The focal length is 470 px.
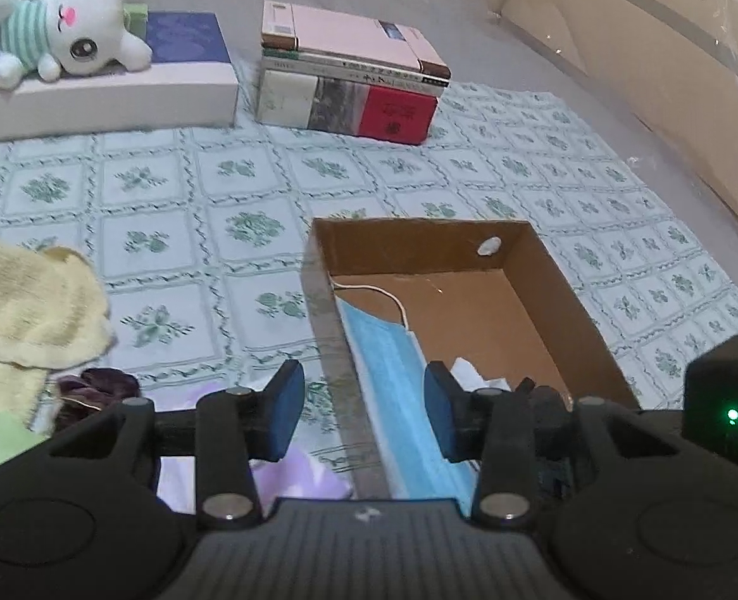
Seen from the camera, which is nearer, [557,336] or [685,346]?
[557,336]

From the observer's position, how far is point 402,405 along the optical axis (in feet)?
0.938

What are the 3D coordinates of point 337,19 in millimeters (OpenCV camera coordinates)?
(-43, -370, 549)

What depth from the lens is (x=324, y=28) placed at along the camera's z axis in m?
0.516

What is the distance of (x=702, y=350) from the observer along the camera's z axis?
50.5cm

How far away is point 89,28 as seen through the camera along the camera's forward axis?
350mm

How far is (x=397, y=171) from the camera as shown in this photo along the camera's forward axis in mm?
523

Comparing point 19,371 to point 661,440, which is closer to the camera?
point 661,440

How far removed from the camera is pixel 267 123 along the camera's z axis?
1.711 ft

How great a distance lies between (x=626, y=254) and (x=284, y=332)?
0.495 m

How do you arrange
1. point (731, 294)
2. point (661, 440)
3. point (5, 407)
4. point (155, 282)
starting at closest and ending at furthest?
point (661, 440) → point (5, 407) → point (155, 282) → point (731, 294)

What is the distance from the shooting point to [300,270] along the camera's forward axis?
0.385 meters

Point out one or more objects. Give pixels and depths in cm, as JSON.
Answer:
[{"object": "flat white box", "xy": [93, 102], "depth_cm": 39.6}, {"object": "dark purple scrunchie", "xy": [93, 387], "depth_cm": 24.8}, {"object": "blue face mask", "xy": [386, 362], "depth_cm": 30.9}, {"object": "open cardboard box", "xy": [562, 300], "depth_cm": 38.4}, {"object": "plush rabbit", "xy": [74, 21], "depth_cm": 33.7}]

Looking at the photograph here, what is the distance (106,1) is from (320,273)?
36.2 cm

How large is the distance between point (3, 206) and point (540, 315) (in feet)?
1.643

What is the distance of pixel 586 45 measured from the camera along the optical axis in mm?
1182

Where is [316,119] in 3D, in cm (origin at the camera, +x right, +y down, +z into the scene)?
(-6.2, -21.4, 53.2)

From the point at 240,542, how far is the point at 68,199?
0.413 meters
